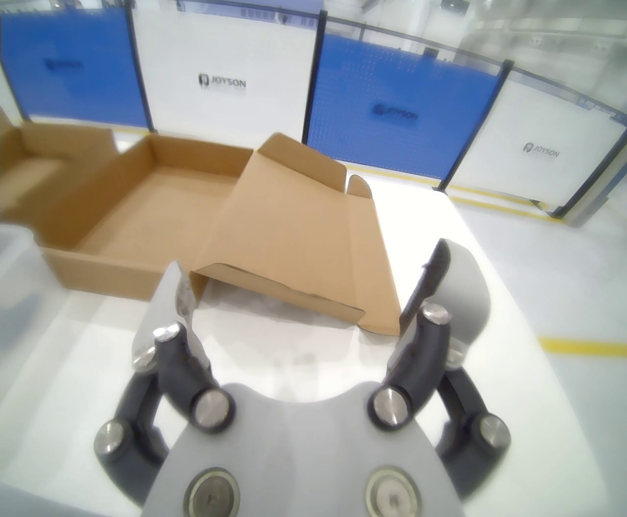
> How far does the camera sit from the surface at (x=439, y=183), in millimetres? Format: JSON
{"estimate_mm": 2467}
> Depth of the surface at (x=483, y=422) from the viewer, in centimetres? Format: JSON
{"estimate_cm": 6.4}
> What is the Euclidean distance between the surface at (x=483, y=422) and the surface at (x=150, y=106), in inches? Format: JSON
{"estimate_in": 114.8}
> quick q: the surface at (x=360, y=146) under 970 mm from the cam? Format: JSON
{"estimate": false}
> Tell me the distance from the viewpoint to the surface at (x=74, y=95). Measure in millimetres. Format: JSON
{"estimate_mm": 2054}
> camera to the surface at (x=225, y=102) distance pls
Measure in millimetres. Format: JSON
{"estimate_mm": 2064}
